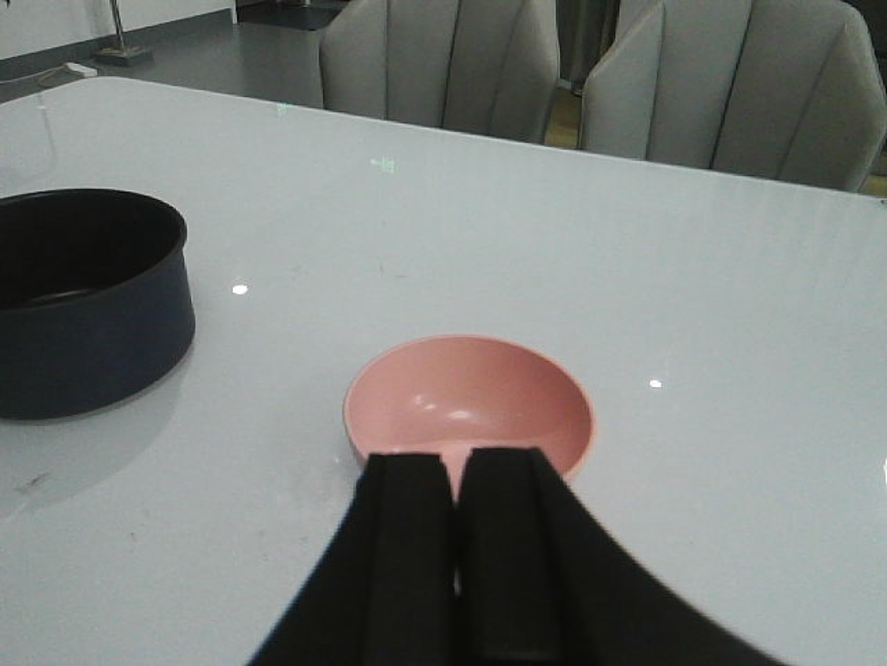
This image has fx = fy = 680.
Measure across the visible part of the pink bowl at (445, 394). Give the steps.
Real size ≈ 13.2 cm
Edges: (346, 425), (587, 398)
Apparent size = √((587 - 346)² + (425 - 398)²) = 243 px
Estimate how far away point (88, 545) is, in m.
0.35
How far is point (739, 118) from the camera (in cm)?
120.1
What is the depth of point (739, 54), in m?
1.19
